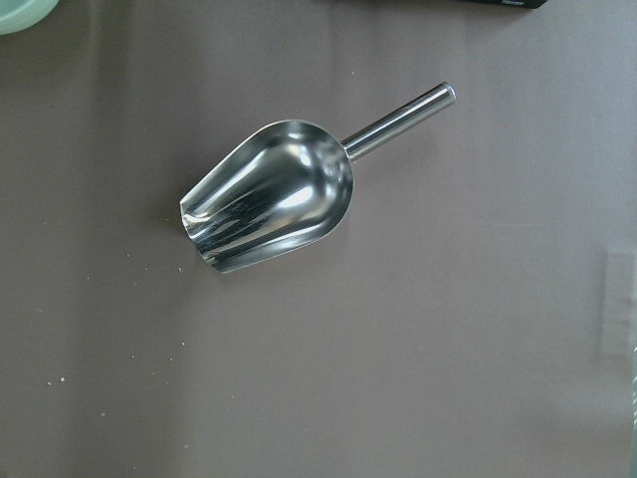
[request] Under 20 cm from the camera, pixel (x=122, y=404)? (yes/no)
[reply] No.
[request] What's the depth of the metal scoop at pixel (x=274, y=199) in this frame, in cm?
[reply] 36.6 cm.
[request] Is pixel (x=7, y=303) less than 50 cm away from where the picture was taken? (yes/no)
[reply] Yes.
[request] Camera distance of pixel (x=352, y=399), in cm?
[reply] 40.1 cm.
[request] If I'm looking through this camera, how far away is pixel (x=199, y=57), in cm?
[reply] 38.9 cm.
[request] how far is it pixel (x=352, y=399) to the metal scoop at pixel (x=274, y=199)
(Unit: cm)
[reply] 18.7 cm.
